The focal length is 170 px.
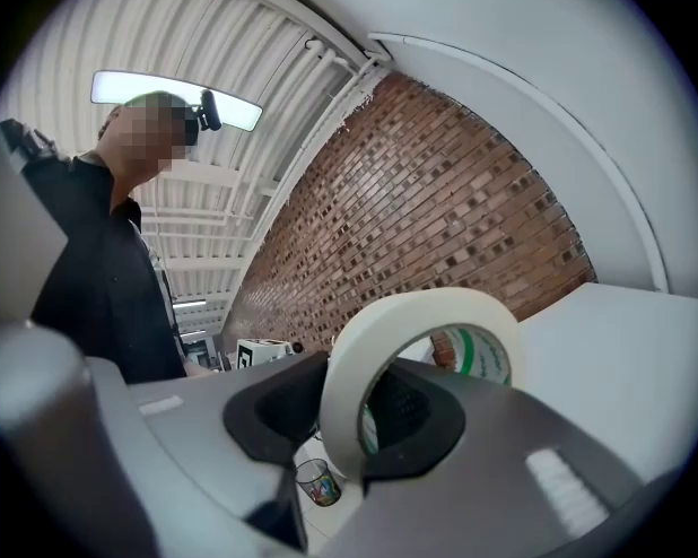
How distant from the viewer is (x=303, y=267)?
4.971 ft

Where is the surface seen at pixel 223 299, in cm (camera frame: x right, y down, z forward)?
(-293.0, 51.3, 346.4)

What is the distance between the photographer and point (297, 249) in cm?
155.6

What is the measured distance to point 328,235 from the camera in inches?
49.84

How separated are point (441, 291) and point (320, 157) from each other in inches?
63.72

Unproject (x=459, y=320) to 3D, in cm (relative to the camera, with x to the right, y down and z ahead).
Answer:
(5.4, 2.1, 7.5)

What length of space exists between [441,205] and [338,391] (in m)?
0.901

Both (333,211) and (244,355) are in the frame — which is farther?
(333,211)

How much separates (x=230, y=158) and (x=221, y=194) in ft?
1.674

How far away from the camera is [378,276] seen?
100.7cm

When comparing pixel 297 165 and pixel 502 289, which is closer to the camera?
pixel 502 289

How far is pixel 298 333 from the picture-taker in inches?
66.04

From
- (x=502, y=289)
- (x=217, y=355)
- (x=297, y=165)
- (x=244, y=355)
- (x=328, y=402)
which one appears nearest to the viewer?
(x=328, y=402)

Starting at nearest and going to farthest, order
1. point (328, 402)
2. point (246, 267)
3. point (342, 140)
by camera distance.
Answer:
1. point (328, 402)
2. point (342, 140)
3. point (246, 267)

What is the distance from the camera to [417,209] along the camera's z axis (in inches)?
32.08

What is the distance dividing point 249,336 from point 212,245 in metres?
1.790

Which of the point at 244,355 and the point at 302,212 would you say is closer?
the point at 244,355

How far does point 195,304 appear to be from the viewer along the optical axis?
110.51 inches

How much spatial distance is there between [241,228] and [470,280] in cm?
284.4

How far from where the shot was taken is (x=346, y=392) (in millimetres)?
73

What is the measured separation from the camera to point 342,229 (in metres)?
1.165

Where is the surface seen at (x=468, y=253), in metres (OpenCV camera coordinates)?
(0.540, -0.111, 0.681)

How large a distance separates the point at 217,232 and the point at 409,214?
2.642 meters
